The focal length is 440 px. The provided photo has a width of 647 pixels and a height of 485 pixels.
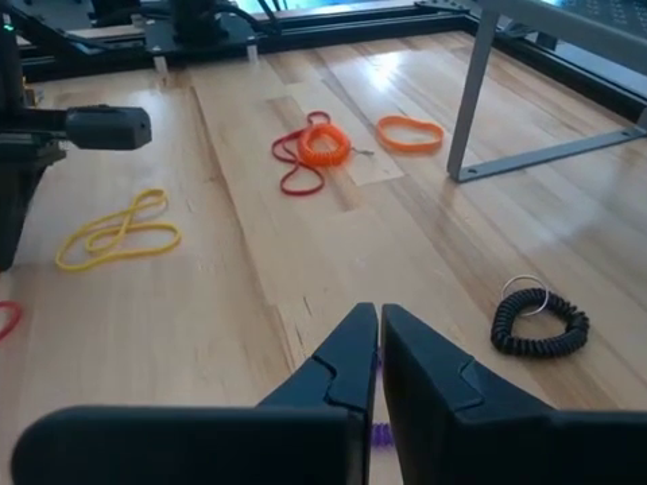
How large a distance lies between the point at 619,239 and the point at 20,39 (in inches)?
25.39

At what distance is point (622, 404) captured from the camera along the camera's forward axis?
198 millimetres

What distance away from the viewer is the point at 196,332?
0.237m

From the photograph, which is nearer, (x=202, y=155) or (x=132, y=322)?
(x=132, y=322)

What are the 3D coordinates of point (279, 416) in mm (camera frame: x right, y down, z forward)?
(-3, 14, 34)

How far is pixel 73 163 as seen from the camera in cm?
36.7

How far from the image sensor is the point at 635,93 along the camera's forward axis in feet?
1.332

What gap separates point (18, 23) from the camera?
459 millimetres

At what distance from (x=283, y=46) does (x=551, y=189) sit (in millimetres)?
383

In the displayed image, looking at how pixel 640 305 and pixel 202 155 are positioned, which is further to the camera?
pixel 202 155

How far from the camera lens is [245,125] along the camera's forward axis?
0.411 meters

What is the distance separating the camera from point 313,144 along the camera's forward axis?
0.378 metres

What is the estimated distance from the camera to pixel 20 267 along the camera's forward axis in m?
0.277

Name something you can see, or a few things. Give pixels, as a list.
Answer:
- black coiled band (538, 321)

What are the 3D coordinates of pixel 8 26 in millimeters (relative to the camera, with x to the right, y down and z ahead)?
(-172, -119, 246)

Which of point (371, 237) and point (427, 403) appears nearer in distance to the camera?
point (427, 403)

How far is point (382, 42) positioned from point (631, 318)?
0.478 m

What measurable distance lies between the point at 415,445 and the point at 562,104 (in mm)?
469
